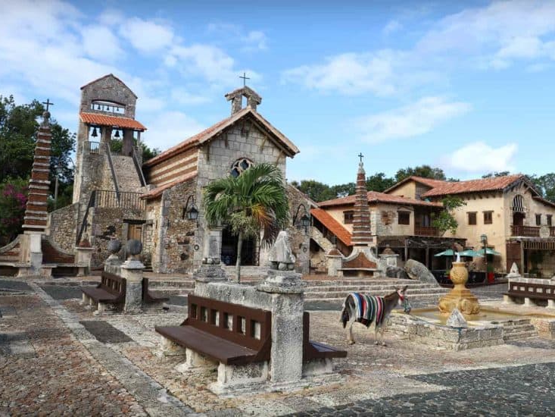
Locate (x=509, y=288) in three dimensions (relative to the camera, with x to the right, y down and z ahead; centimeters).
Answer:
(829, 286, 1571)

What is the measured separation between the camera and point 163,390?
5029 mm

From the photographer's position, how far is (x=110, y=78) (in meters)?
28.8

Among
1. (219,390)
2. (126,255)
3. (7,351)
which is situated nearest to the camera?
(219,390)

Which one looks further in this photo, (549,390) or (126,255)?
(126,255)

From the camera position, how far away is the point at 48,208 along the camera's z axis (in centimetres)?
3600

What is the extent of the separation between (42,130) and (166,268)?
31.0ft

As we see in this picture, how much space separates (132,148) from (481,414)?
2742 centimetres

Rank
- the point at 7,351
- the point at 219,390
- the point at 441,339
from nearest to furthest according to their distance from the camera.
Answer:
the point at 219,390, the point at 7,351, the point at 441,339

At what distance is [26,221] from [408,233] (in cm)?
2458

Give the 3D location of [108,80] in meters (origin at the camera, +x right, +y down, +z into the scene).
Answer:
(-10.51, -7.96, 28.76)

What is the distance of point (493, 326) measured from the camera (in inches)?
351

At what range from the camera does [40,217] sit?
20.7m

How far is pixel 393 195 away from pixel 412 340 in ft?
90.8

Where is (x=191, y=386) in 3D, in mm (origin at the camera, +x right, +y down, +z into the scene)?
(-985, 2036, 5230)

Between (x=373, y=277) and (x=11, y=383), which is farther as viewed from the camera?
(x=373, y=277)

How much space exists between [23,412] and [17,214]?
31.2 metres

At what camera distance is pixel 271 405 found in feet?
14.8

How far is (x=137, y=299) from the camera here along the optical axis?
10942mm

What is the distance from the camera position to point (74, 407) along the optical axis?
450 cm

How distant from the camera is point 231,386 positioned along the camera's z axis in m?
4.83

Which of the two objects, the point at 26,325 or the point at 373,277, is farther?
the point at 373,277

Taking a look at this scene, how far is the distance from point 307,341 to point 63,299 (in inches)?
402
